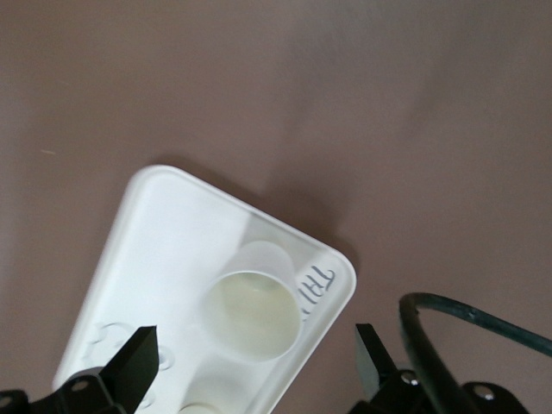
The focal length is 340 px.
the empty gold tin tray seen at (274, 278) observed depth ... Not in view
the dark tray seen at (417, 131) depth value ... No dark tray in view
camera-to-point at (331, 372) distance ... 0.35 meters
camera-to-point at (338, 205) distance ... 0.30 meters
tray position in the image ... (155, 233)
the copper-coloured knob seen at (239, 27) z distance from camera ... No copper-coloured knob visible
